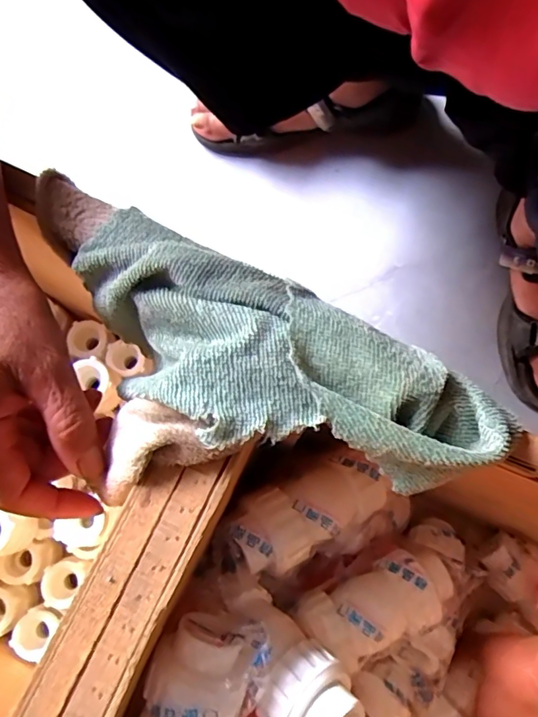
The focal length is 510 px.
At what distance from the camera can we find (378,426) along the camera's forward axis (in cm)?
21.4

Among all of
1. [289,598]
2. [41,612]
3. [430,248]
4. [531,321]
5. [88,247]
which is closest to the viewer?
[88,247]

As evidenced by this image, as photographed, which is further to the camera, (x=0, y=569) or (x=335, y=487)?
(x=0, y=569)

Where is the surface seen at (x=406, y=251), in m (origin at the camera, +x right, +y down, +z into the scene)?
(0.149, -0.116, 0.557)

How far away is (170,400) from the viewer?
0.23m

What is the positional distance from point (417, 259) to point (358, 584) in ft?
1.15

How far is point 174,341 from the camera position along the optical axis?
0.843ft

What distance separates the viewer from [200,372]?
0.23 metres

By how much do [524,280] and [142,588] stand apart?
438mm

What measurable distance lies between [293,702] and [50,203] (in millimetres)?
285

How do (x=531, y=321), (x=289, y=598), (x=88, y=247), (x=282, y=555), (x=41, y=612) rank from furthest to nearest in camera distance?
(x=531, y=321)
(x=41, y=612)
(x=289, y=598)
(x=282, y=555)
(x=88, y=247)

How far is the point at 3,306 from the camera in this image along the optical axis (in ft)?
0.78

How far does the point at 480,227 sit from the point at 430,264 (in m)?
0.07

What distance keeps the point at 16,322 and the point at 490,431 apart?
0.727 ft

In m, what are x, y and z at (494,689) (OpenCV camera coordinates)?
(0.154, 0.227, 0.352)

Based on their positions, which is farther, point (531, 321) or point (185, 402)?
point (531, 321)

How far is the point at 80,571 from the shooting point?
0.43 metres

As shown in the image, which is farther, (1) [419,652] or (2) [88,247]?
(1) [419,652]

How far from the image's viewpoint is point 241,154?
0.58 m

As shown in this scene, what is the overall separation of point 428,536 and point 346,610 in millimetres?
137

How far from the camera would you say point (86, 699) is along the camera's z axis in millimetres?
216

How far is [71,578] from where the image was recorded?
17.71 inches

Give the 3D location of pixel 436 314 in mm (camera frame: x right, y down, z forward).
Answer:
(177, -47, 543)
